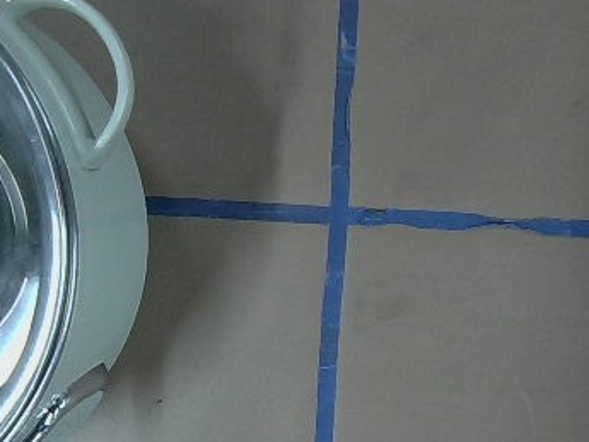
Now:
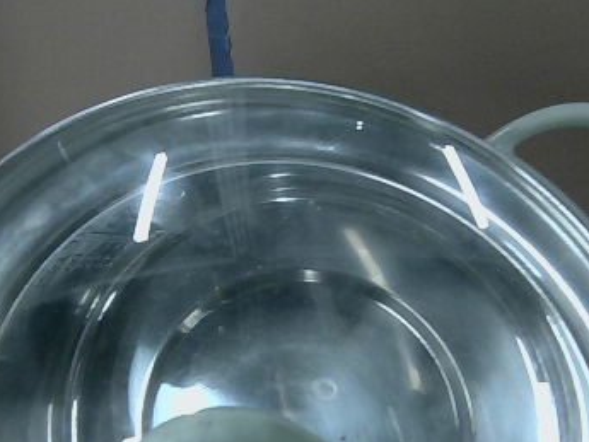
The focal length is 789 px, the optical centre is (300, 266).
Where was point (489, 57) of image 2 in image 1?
out of view
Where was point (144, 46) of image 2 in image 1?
out of view
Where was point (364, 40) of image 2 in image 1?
out of view
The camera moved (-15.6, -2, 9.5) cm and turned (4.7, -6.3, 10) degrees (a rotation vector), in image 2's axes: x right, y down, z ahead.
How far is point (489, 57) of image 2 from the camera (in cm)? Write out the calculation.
Same point in image 1: out of view, so can't triangulate
Estimated depth ≈ 34.4 cm
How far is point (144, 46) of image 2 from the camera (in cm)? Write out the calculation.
Same point in image 1: out of view, so can't triangulate
Estimated depth ≈ 36.5 cm
